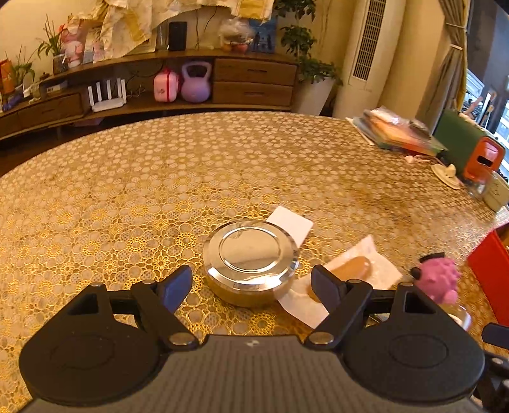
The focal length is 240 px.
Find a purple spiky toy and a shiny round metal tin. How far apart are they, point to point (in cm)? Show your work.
Purple spiky toy: at (439, 281), depth ≈ 16.2 cm
Shiny round metal tin: at (250, 259), depth ≈ 17.4 cm
Difference in the image plane ≈ 17.6 cm
Depth difference = 17.4 - 16.2 = 1.2 cm
Total distance = √(difference in the image plane² + depth difference²) = √(17.6² + 1.2²) = 17.6 cm
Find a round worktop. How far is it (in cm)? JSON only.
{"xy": [134, 178], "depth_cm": 26.9}
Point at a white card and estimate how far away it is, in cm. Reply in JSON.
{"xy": [291, 222], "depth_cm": 23.1}
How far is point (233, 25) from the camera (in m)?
1.07
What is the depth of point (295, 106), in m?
1.47
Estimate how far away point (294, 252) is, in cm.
18.3
